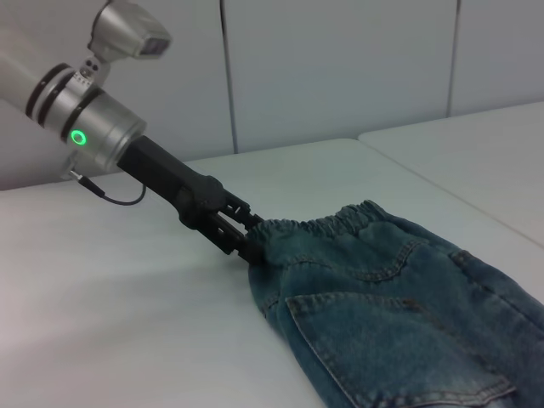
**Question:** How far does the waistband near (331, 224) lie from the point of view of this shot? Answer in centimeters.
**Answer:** about 51.7 cm

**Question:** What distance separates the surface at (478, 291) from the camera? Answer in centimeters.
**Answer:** about 40.8 cm

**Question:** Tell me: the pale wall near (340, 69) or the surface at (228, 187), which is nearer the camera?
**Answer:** the surface at (228, 187)

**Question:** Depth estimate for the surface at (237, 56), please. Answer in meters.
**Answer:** about 0.761 m

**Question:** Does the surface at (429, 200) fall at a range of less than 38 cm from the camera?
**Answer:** nope

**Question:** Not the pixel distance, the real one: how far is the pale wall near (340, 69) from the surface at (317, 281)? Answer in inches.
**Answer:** about 19.0 in

